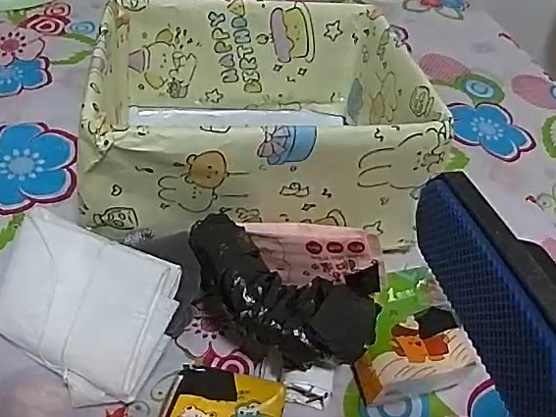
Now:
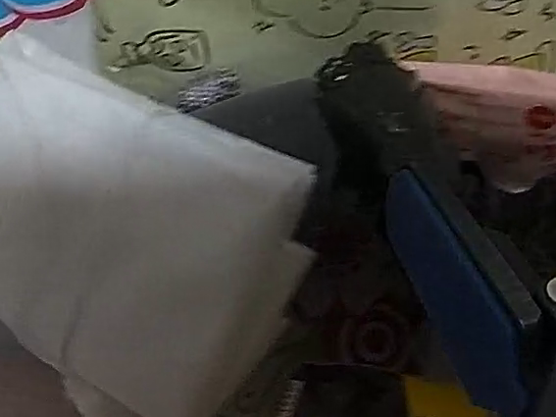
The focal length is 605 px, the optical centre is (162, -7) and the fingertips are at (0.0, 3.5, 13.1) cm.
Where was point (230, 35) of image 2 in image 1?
[148, 210]
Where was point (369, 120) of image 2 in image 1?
[210, 248]
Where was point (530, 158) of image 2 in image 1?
[315, 270]
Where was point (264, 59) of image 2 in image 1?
[165, 222]
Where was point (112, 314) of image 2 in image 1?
[87, 334]
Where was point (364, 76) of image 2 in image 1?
[211, 228]
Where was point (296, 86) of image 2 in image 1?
[181, 235]
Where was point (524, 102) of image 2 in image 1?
[303, 240]
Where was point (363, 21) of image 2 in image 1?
[215, 203]
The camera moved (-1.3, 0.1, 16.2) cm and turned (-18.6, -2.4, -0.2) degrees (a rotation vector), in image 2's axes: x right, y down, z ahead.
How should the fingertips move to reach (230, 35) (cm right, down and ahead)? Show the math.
Same point in image 1: (148, 210)
Lens distortion: small
Corrected for the turn = (148, 210) rotated by (18.6, 2.4, 0.2) degrees = (173, 5)
Disparity in x = 173 - 230 = -57 px
Pixels from centre = 173 - 162 = 11 px
Depth = (focal length * move right - pixels from centre * move ahead) / disparity = (605 * (-1.3) - 11 * 16.2) / (-57) = (-786.5 - 178.2) / (-57) = -964.7 / (-57) = 16.9 cm
Right of the camera = (x - centre x) * depth / focal length = (230 - 162) * 16.9 / 605 = 1.9 cm
Down from the camera = (y - centre y) * depth / focal length = (35 - (-7)) * 16.9 / 605 = 1.2 cm
From the fingertips = (right, down, depth) - fingertips = (1.9, 1.2, 16.9) - (0.0, 3.5, 13.1) = (1.9, -2.3, 3.8) cm
Between the fingers? no
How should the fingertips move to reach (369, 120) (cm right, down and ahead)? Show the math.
Same point in image 1: (210, 248)
Lens distortion: large, but it has little effect on this depth
Corrected for the turn = (210, 248) rotated by (18.6, 2.4, 0.2) degrees = (231, 39)
Disparity in x = 231 - 369 = -138 px
Pixels from centre = 231 - 162 = 69 px
Depth = (focal length * move right - pixels from centre * move ahead) / disparity = (605 * (-1.3) - 69 * 16.2) / (-138) = (-786.5 - 1117.8) / (-138) = -1904.3 / (-138) = 13.8 cm
Right of the camera ~ 5.0 cm
Down from the camera ~ 3.1 cm
From the fingertips = (right, down, depth) - fingertips = (5.0, 3.1, 13.8) - (0.0, 3.5, 13.1) = (5.0, -0.4, 0.7) cm
Between the fingers? no
